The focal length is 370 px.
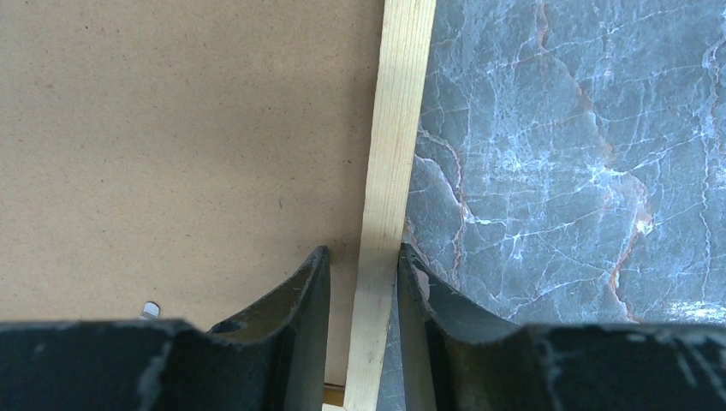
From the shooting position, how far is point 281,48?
4.90 inches

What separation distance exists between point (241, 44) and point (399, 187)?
0.073 metres

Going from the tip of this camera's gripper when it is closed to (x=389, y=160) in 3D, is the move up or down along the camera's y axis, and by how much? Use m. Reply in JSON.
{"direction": "up", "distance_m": 0.034}

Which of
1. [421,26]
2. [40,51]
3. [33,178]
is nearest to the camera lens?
[421,26]

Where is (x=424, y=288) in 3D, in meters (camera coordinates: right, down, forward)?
(0.014, 0.021, 0.097)

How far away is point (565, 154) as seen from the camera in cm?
13.4

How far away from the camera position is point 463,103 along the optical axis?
13.2 centimetres

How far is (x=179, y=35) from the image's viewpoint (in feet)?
0.414

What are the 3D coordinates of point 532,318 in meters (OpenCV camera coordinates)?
(0.072, 0.049, 0.161)

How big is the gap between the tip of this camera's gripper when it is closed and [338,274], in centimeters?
1.6

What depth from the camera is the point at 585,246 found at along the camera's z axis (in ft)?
0.479

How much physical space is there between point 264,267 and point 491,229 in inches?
3.80

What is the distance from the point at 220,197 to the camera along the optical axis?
148 millimetres

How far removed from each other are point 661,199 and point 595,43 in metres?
0.063

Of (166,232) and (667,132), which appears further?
(166,232)

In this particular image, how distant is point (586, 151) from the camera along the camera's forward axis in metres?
0.133

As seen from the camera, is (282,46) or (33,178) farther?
(33,178)

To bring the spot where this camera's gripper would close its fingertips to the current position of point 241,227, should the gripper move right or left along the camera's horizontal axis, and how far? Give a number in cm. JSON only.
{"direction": "left", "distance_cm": 5.0}

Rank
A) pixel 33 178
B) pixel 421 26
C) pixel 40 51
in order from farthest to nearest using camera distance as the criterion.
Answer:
pixel 33 178, pixel 40 51, pixel 421 26

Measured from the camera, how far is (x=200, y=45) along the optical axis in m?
0.127

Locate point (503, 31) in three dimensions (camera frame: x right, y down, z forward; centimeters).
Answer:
(4.5, -5.8, 12.2)

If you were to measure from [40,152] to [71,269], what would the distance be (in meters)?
0.055

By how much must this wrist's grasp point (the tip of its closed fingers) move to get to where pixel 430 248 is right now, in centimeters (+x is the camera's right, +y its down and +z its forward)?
(2.8, -0.1, 0.6)

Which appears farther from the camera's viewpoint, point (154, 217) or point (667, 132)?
point (154, 217)

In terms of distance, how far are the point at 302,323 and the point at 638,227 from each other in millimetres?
134

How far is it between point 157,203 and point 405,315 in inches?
4.44

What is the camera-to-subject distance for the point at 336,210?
14.5 cm
